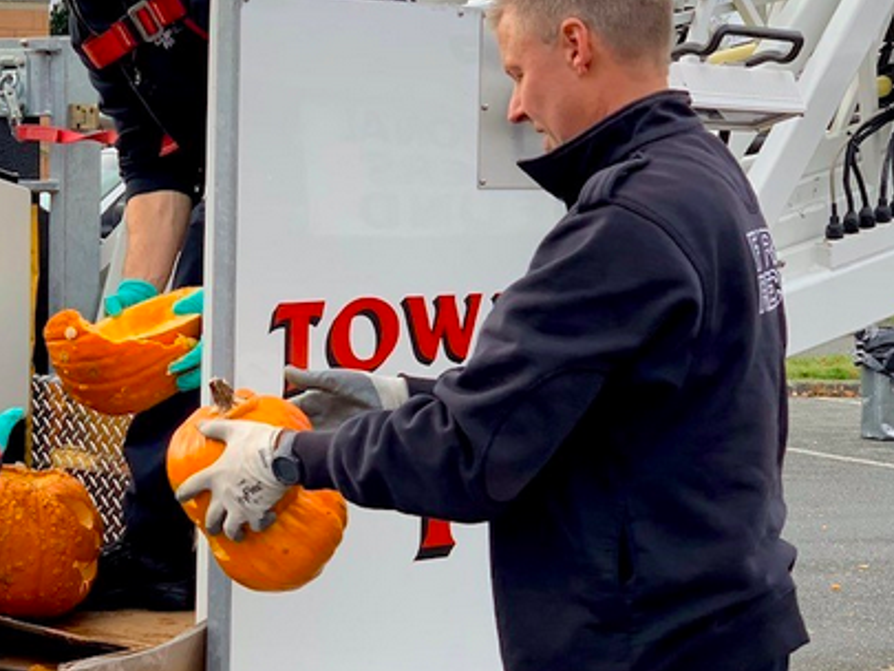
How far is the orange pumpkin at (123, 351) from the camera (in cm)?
454.7
